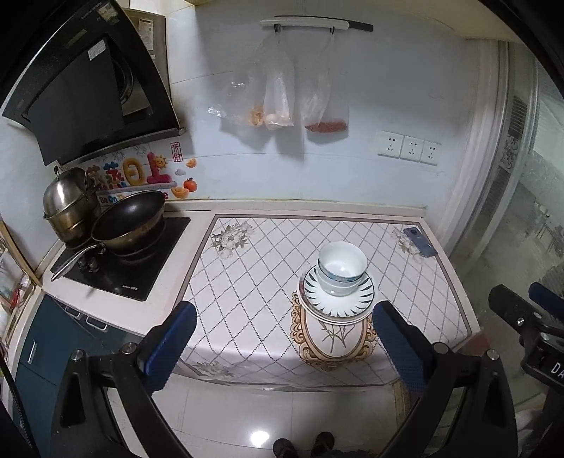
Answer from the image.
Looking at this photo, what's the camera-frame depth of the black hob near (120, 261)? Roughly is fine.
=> 24 inches
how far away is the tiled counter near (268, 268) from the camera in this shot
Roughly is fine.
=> 25 inches
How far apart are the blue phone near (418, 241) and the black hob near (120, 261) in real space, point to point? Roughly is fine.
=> 43 inches
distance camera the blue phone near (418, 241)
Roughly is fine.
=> 27 inches
